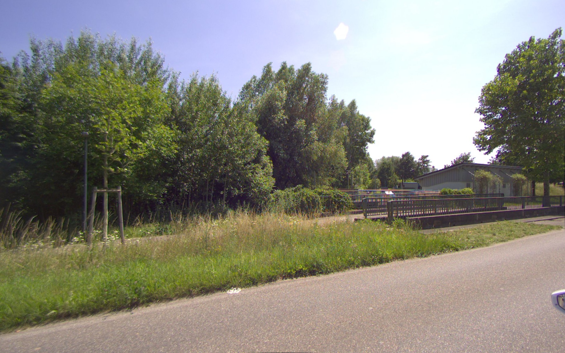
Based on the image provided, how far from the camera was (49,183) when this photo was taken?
1284 centimetres

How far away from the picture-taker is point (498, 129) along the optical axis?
21.2 m

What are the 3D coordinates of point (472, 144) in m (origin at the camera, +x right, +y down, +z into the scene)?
(17.36, -3.05, 26.74)

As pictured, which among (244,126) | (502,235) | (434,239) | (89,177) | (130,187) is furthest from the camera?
(244,126)

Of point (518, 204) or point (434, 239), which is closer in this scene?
point (434, 239)

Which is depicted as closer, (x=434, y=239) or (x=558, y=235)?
(x=434, y=239)

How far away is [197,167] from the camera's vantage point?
17.5 metres

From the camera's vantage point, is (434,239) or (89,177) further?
(89,177)

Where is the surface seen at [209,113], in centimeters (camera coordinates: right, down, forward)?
(-430, -359, 1648)

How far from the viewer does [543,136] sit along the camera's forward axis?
22445 millimetres

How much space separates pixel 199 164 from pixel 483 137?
2562 cm

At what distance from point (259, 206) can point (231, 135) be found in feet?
15.8

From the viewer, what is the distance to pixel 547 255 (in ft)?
20.3

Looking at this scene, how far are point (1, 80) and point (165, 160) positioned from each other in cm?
835

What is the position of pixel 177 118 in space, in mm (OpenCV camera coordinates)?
(-6705, -3612, 18119)

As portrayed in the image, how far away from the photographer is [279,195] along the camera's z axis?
21.2 meters

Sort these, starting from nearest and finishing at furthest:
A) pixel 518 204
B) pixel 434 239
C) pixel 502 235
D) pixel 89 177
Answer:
1. pixel 434 239
2. pixel 502 235
3. pixel 89 177
4. pixel 518 204

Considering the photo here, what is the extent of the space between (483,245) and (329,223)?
392 centimetres

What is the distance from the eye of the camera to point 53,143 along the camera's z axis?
12.2 m

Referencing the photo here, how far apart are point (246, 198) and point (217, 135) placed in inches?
170

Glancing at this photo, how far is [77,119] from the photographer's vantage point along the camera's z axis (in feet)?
43.2

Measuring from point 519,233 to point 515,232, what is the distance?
0.65 ft

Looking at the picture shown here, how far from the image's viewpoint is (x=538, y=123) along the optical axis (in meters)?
20.4
